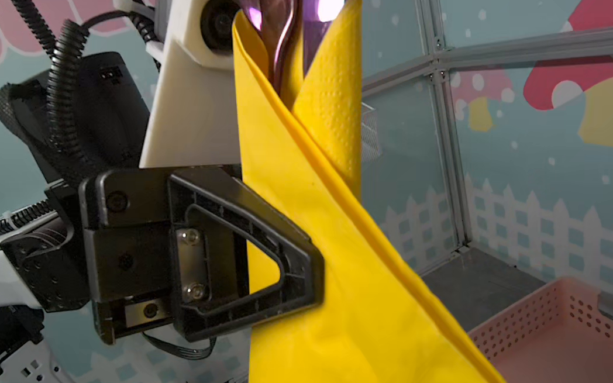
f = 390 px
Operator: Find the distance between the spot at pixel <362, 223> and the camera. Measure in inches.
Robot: About 3.9 in.
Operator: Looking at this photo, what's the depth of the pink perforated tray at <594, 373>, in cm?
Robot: The depth is 53.5 cm.
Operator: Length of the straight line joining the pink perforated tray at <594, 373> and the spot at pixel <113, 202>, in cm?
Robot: It's about 67.4 cm.
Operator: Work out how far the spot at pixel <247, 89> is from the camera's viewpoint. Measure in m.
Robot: Roughly 0.134 m from the viewpoint.
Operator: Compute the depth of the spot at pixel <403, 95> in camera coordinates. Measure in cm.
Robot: I'd estimate 86.1 cm.
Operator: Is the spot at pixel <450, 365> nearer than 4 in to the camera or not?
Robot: Yes.
